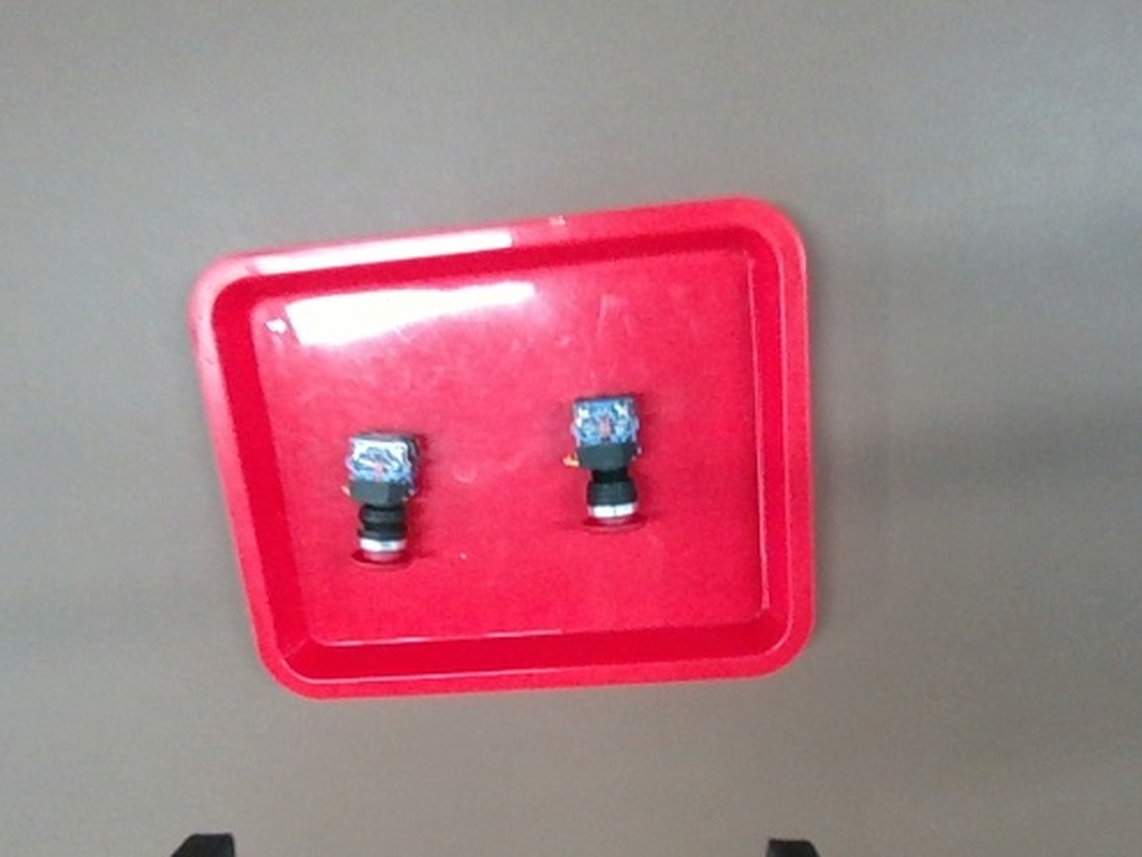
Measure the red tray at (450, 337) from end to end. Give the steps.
True size: about 33.2 cm
Endpoints: (225, 487), (808, 430)
Size in the image = sqrt((808 - 225)^2 + (487 - 430)^2) = 586 px
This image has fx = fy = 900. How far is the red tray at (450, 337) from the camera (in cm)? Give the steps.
Depth = focal length * true size / size in the image = 900 * 33.2 / 586 = 51.0 cm
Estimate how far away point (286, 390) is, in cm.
52.6
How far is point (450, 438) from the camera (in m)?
0.528
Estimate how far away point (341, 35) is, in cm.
46.8
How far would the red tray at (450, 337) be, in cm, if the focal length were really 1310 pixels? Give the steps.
Depth = focal length * true size / size in the image = 1310 * 33.2 / 586 = 74.2 cm
